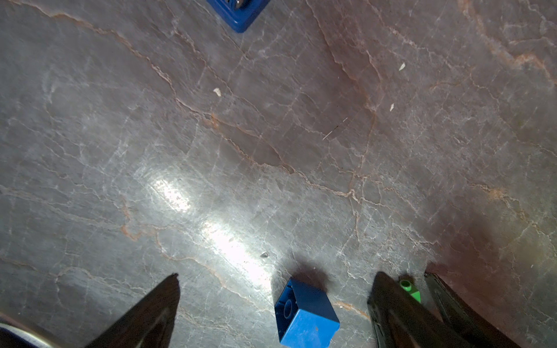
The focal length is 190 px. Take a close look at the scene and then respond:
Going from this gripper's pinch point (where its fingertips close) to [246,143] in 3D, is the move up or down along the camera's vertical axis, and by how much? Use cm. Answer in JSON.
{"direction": "up", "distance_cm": 7.1}

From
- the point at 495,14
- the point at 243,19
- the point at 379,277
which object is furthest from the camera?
the point at 495,14

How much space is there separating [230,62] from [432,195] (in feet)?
0.669

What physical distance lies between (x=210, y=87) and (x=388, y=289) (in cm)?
14.9

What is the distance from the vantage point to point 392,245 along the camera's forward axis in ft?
0.608

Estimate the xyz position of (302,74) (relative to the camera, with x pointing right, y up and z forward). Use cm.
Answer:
(1.9, 6.8, 14.5)

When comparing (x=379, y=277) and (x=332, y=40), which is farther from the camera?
(x=332, y=40)

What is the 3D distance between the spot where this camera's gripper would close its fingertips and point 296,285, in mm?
88

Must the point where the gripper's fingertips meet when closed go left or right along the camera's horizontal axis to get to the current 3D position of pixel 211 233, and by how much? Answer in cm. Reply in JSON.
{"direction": "left", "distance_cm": 5.2}

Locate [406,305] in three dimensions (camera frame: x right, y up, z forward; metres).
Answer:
(0.048, -0.046, 0.072)

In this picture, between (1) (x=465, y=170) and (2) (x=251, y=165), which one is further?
(1) (x=465, y=170)

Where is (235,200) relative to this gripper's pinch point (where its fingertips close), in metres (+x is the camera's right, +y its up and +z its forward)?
(-0.031, 0.030, 0.061)

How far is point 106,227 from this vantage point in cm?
14.5

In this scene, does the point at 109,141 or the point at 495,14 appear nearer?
the point at 109,141

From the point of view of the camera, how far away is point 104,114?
13.1 centimetres

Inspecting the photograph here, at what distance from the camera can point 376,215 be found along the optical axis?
177 mm

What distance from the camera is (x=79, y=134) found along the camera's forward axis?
131mm

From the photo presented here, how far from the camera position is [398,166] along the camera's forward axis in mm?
170

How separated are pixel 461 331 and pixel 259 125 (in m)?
0.241

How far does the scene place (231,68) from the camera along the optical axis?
0.450 feet

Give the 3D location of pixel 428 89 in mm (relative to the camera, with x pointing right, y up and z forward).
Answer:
(126, 64, 161)

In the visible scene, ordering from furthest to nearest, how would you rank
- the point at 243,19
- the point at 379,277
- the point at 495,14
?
1. the point at 495,14
2. the point at 243,19
3. the point at 379,277

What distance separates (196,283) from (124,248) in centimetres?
6.1

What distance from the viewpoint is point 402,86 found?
158mm

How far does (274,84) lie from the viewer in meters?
0.143

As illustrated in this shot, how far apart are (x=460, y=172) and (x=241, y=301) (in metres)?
0.228

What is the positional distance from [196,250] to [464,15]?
27.5 cm
